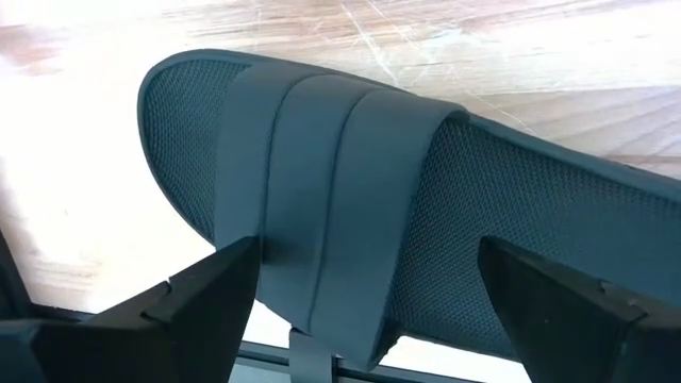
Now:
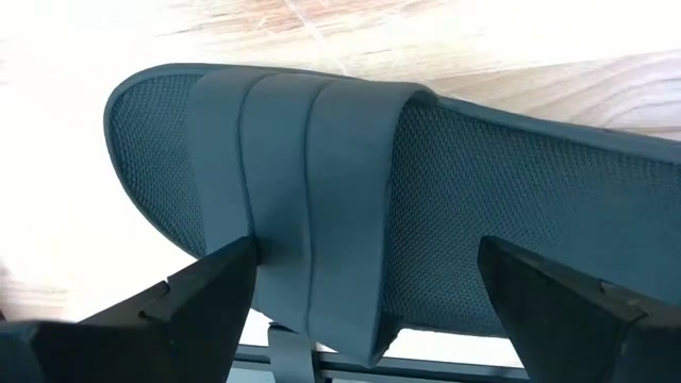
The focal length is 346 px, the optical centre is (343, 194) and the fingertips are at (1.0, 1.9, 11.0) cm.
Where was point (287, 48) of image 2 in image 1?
[339, 52]
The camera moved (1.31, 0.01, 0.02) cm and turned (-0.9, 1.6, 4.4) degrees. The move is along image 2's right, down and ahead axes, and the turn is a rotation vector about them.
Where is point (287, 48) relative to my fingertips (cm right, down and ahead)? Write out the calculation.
Match in image 1: (339, 52)
Lens distortion: small
With the camera's turn undone = (339, 52) rotated by (0.9, -1.6, -4.4) degrees = (318, 47)
Parallax in x = 318 - 287 = 31 px
Pixels from centre = 318 - 343 = -25 px
Depth = (focal length * move right - pixels from centre * move ahead) / parallax = (346 * 1.31 - (-25) * 0.02) / 31 = (453.26 - (-0.5)) / 31 = 453.76 / 31 = 14.6 cm
Right of the camera = (x - centre x) * depth / focal length = (287 - 343) * 14.6 / 346 = -2.4 cm
Down from the camera = (y - centre y) * depth / focal length = (48 - 194) * 14.6 / 346 = -6.2 cm
Offset = (right, down, depth) - fingertips = (-2.4, -6.2, 14.6) - (1.0, 1.9, 11.0) = (-3.4, -8.1, 3.6) cm
Between the fingers? no
